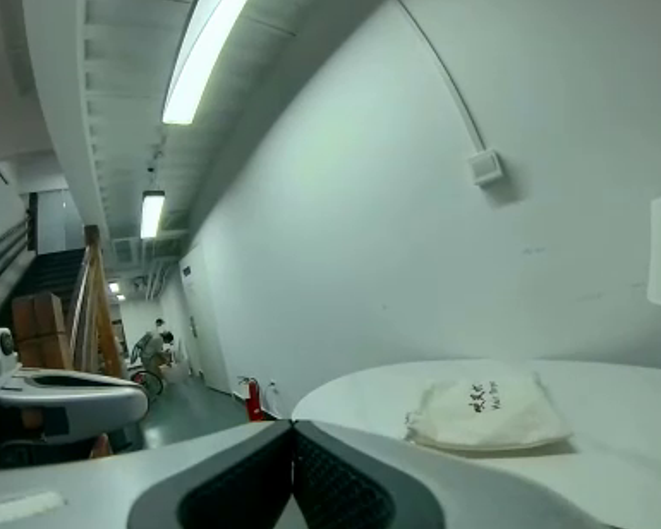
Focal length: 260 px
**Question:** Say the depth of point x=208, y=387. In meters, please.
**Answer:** About 3.457 m.

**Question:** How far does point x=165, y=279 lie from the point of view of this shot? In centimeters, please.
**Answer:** About 419.2 cm.

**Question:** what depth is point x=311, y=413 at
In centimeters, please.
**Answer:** About 67.4 cm.

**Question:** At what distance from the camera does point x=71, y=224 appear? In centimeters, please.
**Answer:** About 297.7 cm.

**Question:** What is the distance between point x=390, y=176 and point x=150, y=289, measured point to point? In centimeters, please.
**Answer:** About 456.9 cm.

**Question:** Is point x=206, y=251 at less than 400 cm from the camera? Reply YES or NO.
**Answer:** YES.

